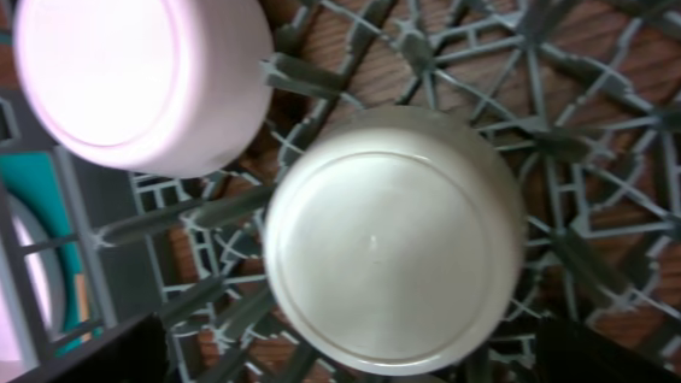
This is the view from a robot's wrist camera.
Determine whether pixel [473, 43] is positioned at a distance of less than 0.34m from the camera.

yes

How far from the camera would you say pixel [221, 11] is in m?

0.162

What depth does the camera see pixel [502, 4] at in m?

0.193

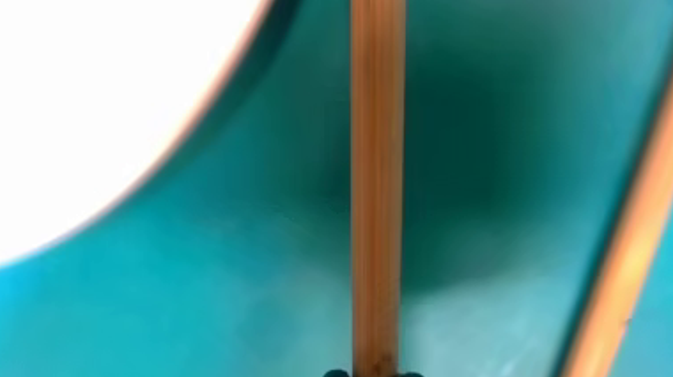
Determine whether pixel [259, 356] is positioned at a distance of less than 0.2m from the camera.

yes

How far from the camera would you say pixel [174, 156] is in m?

0.118

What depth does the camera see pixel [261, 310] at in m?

0.123

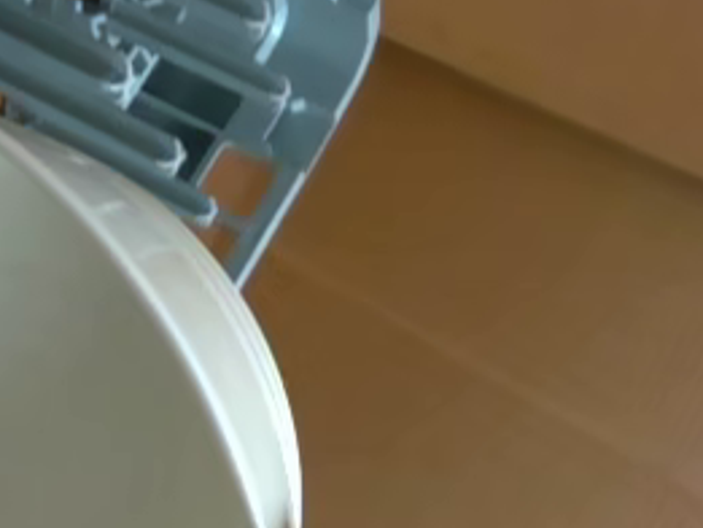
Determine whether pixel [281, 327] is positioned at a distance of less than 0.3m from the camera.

no

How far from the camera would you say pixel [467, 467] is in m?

0.586

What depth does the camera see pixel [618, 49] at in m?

0.494

